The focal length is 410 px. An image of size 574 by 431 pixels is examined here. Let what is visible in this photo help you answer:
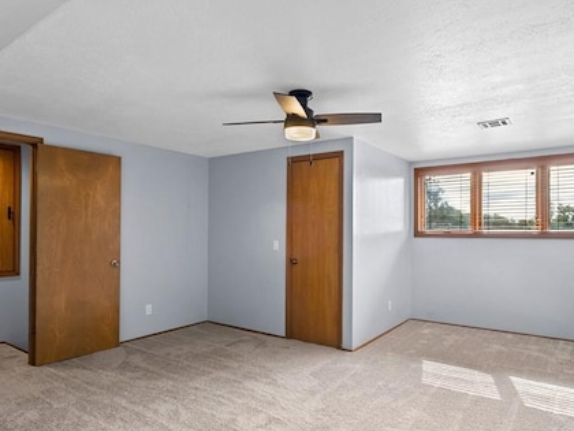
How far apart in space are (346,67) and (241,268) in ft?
11.1

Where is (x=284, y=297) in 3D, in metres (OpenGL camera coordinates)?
(-0.02, -1.00, -4.99)

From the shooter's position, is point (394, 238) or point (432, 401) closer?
point (432, 401)

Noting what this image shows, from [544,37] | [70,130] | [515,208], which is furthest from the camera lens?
[515,208]

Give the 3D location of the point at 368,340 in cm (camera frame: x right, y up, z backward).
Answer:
(95, -145, -472)

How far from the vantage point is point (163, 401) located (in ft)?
10.1

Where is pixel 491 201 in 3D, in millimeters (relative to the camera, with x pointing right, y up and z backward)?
(2667, 171, -5340)

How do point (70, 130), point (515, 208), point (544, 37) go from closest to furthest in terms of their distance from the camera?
point (544, 37)
point (70, 130)
point (515, 208)

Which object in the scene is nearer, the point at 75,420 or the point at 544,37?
the point at 544,37

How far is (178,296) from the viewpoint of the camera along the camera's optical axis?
17.7 ft

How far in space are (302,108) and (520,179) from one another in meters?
3.63

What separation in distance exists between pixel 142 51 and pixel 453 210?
14.9ft

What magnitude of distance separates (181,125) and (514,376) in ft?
12.6

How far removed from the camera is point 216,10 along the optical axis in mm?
1969

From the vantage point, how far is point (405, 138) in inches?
177

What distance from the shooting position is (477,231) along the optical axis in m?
5.40

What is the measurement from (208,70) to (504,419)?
10.0 feet

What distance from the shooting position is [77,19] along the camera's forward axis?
2.08 m

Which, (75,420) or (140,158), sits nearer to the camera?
(75,420)

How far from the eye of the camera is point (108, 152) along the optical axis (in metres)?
4.68

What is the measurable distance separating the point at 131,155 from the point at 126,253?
1.14m

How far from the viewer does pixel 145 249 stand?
16.4 feet

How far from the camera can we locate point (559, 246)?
4.81m
